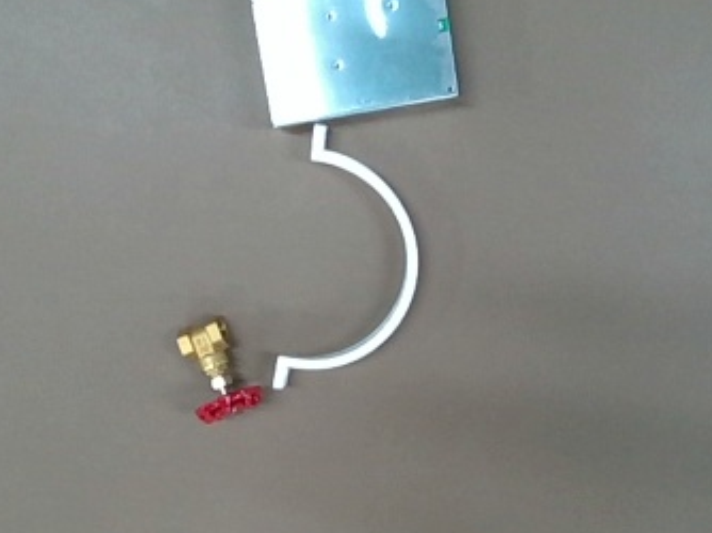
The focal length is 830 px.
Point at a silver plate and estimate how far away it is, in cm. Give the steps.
Position in the image: (354, 37)
Opposite edges: (260, 56), (449, 22)
Span in pixels = sqrt((449 - 260)**2 + (56 - 22)**2) = 192 px
Actual span ~ 13.0 cm
Distance from the camera = focal length * actual span / span in pixels = 830 * 13.0 / 192 = 56.2 cm
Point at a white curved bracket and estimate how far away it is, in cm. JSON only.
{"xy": [354, 352], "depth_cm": 62.2}
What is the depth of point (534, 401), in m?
0.637
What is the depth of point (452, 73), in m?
0.565
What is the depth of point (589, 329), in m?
0.625
